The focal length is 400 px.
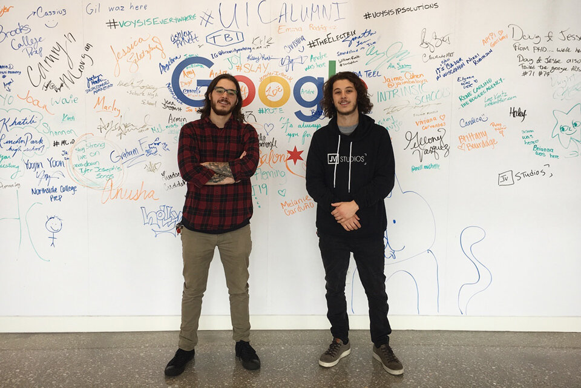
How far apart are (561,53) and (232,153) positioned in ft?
7.66

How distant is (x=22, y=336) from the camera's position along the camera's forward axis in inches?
109

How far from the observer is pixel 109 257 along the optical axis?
2840 mm

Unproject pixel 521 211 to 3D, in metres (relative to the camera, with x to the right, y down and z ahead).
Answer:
(1.63, 0.13, 2.85)

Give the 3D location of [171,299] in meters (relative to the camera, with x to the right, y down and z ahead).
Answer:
(-0.85, 0.75, 2.88)

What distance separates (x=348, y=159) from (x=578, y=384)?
1.78 meters

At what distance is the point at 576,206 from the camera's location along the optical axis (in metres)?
2.85

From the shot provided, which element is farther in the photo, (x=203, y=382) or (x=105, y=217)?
(x=105, y=217)

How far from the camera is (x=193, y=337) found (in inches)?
94.2

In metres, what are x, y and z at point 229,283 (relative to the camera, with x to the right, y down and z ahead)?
(-0.37, 0.54, 2.45)

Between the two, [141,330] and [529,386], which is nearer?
[529,386]

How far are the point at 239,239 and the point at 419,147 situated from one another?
1398 mm

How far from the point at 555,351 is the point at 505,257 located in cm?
65

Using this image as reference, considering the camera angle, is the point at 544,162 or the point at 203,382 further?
the point at 544,162

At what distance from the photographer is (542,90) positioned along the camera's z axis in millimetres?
2781

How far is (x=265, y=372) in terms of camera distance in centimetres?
234

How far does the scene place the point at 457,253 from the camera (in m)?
2.88

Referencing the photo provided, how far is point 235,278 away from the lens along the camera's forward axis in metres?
2.42

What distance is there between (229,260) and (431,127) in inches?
64.5

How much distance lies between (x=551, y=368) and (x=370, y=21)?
2446mm

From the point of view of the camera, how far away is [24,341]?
2.70m
